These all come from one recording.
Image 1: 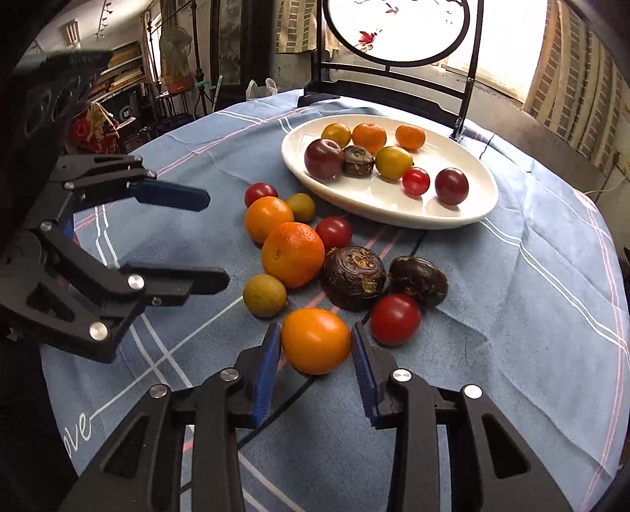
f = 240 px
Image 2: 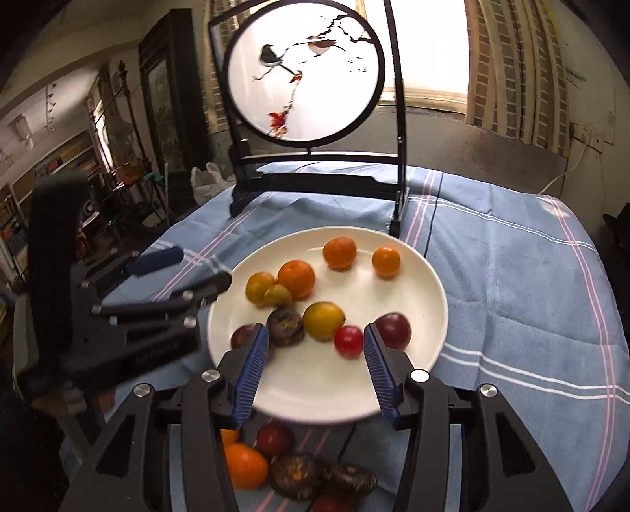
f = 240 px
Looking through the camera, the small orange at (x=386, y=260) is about 27.5 cm away.
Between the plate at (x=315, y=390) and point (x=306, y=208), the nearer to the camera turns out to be the plate at (x=315, y=390).
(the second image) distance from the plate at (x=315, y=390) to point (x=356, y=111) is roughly 39.2 cm
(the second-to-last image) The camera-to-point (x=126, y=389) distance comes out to 10.6 cm.
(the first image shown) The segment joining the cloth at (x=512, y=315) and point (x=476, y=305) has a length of 4.2 cm.
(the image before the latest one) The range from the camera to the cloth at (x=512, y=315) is 14.9 cm.
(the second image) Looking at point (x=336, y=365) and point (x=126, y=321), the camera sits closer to point (x=126, y=321).
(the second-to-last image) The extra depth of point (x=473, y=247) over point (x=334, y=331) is 8.0 cm.
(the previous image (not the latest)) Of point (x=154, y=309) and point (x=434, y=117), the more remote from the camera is point (x=434, y=117).
